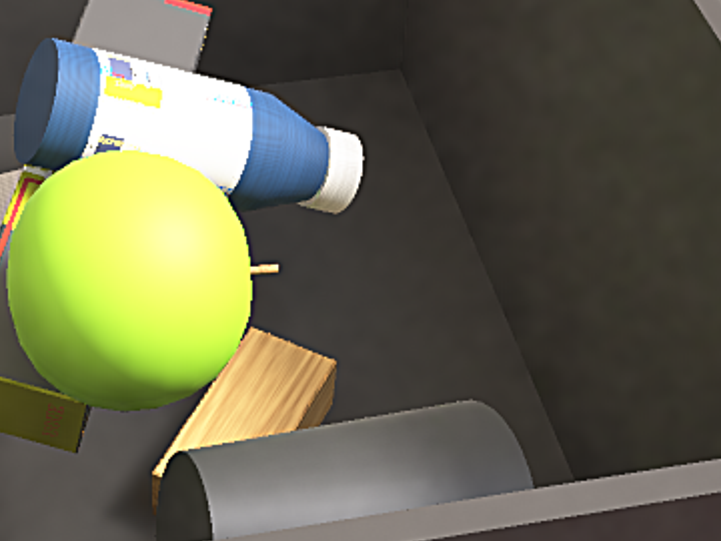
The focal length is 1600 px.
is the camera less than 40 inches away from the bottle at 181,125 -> yes
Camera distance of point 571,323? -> approximately 23.5 inches
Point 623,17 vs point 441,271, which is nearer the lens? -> point 623,17
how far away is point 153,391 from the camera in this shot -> approximately 18.4 inches
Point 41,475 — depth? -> approximately 23.5 inches
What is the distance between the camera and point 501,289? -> approximately 26.4 inches
